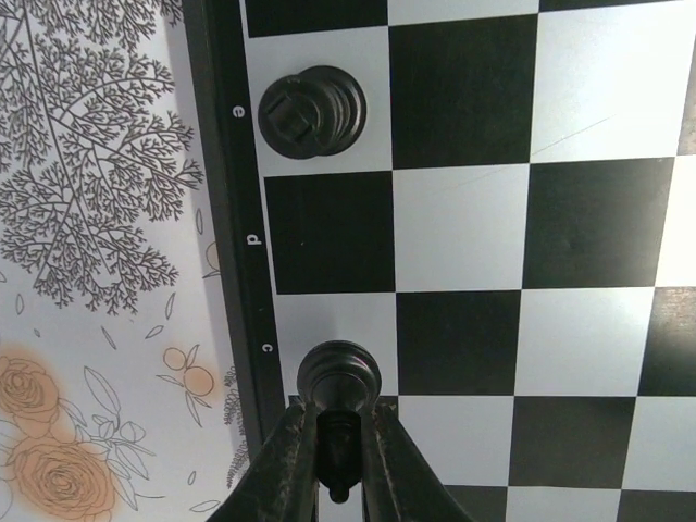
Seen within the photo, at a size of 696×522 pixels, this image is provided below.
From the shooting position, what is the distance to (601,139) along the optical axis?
10.7 cm

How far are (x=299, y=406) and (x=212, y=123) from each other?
6.9cm

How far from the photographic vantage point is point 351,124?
0.106 metres

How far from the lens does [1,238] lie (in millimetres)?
146

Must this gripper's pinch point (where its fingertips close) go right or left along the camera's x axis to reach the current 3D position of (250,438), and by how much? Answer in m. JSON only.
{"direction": "left", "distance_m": 0.028}

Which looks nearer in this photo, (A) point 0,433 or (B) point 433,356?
(B) point 433,356

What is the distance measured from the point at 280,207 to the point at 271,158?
12 millimetres

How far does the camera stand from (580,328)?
0.123 meters

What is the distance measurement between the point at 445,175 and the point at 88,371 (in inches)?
5.36

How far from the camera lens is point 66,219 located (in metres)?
0.142

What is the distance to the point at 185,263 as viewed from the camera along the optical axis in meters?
0.144

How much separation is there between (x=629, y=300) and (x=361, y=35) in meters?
0.091

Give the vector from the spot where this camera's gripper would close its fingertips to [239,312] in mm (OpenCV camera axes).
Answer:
(-28, -20, 33)

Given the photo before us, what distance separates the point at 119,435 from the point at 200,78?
13.1 cm

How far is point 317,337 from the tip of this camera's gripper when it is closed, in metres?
0.037

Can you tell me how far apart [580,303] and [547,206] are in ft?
0.090

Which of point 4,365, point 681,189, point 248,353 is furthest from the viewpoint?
point 4,365

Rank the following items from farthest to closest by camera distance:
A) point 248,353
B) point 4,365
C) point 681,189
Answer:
point 4,365 > point 248,353 > point 681,189

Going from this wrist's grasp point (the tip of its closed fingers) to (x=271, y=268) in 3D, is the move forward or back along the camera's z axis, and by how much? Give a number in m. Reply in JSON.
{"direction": "forward", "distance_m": 0.028}

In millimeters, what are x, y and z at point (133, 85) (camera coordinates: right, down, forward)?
(-60, -49, 127)

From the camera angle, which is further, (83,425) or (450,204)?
(83,425)

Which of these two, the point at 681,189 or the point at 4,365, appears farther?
the point at 4,365

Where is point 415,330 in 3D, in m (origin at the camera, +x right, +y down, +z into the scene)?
(0.018, 0.018, 0.126)

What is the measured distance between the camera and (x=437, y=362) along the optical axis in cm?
12.9

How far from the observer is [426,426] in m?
0.136

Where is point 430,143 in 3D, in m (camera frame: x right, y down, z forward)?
(0.019, -0.027, 0.110)

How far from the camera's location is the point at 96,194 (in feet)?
0.454
